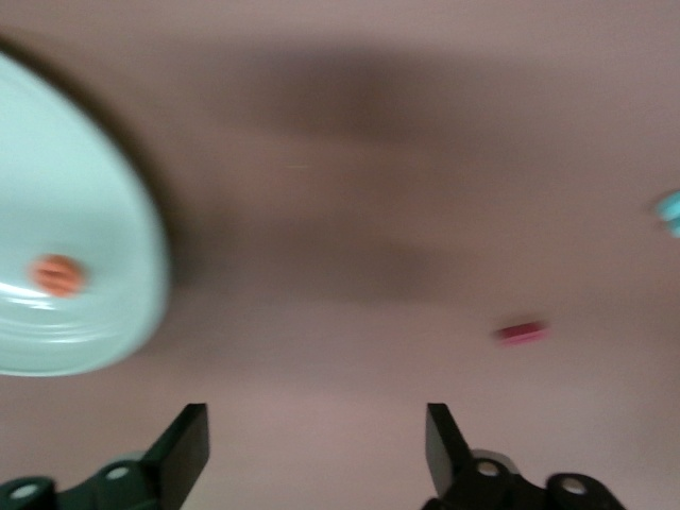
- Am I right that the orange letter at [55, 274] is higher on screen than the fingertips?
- Yes.
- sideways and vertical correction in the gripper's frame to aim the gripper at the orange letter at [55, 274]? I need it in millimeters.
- Shift 155mm left and 47mm up.
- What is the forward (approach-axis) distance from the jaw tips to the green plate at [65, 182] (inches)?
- About 1.9in, forward only.
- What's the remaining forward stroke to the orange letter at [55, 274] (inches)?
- Still 2.9in.
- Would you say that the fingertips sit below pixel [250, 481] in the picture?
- No.
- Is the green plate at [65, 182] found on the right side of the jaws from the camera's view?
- No.
